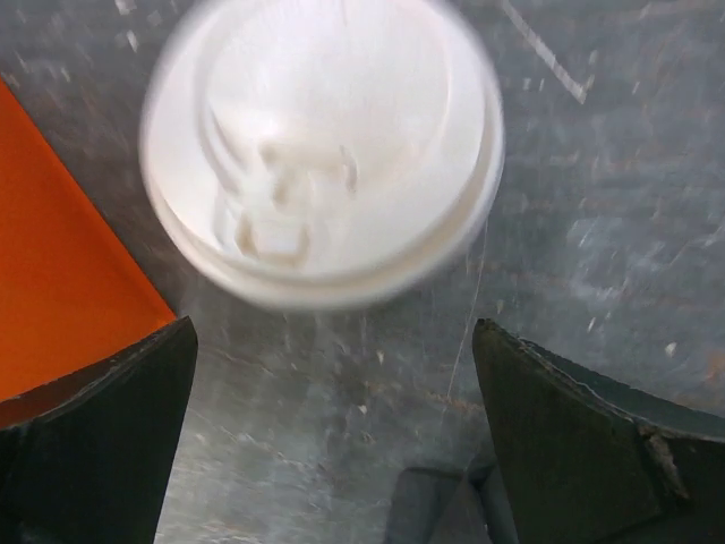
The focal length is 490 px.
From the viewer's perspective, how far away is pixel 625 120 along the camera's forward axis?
23.6 cm

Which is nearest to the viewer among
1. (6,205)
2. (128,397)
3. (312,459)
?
(128,397)

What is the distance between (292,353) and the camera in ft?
0.74

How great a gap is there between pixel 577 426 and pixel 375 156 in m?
0.07

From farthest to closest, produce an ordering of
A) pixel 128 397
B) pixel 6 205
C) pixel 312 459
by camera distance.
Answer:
pixel 312 459, pixel 6 205, pixel 128 397

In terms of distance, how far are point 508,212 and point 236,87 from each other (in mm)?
152

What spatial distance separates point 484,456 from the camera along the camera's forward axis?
0.21m

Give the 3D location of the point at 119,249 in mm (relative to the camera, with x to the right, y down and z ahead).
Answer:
(-119, -11, 232)

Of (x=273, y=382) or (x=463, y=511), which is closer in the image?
(x=463, y=511)

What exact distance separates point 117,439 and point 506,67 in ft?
0.77

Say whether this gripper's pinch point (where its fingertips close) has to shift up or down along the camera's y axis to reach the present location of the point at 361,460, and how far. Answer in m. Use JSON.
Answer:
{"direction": "down", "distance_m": 0.065}

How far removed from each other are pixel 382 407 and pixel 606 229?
0.424 ft

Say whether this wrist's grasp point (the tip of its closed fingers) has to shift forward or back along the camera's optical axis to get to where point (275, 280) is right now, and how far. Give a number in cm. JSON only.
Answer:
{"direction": "back", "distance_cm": 4.4}

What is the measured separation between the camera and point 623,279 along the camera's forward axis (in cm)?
22.1

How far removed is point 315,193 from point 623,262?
0.17 meters

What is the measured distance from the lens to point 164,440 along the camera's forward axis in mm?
119

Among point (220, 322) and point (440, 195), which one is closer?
point (440, 195)

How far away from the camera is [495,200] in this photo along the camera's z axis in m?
0.23

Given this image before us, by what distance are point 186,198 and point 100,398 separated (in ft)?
0.15

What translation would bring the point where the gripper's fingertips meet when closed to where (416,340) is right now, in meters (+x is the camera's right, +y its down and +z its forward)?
(0.033, 0.014, 0.073)

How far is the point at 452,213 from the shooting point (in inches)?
4.28

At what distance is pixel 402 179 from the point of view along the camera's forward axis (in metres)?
0.11

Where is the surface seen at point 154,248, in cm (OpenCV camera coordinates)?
(-10.4, -1.2, 24.0)

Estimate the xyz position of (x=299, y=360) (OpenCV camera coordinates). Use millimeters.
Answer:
(-29, 41, 224)

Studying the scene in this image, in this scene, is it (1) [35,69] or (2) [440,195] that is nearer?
(2) [440,195]

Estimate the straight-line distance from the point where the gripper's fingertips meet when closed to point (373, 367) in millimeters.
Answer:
77

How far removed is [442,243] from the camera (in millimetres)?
110
